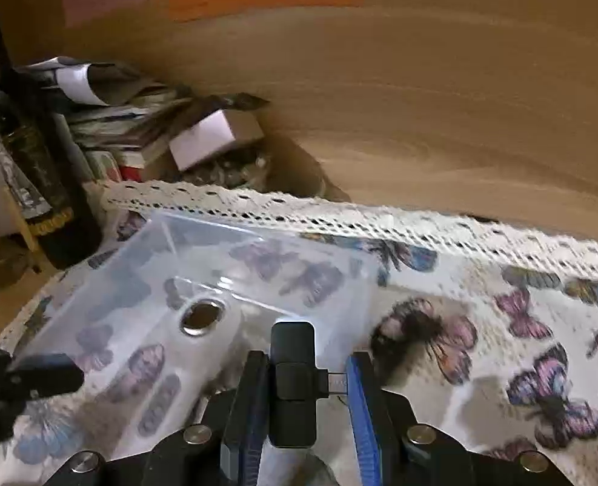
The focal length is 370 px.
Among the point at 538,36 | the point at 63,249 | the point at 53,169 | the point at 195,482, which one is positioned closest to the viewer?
the point at 195,482

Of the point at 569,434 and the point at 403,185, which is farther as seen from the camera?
the point at 403,185

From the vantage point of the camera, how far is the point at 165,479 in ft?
0.194

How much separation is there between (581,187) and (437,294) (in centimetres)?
21.7

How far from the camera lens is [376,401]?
8.7 cm

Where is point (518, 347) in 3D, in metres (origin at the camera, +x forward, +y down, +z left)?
(0.226, 0.071, -0.156)

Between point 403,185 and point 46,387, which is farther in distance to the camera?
point 403,185

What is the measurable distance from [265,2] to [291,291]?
278 millimetres

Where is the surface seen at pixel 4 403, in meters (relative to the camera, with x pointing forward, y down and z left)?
(0.127, 0.073, 0.144)

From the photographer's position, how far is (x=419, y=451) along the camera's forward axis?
68 millimetres

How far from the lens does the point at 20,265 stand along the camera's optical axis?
1.239 ft

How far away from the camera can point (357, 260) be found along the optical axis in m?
0.303

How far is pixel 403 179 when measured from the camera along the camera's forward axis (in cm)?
38.4

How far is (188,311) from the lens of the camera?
23.1cm

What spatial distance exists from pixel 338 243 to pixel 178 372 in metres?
0.173

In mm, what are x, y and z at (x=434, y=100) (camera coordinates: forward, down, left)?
(325, -138, -128)

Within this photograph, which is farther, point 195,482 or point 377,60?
point 377,60

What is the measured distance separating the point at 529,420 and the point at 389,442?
0.592ft

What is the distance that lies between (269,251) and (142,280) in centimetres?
11.9

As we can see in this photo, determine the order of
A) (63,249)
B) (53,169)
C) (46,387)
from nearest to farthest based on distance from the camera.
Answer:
(46,387) < (53,169) < (63,249)

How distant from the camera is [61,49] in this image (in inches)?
15.81

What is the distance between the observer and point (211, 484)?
0.063 metres

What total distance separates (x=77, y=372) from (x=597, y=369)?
13.95 inches
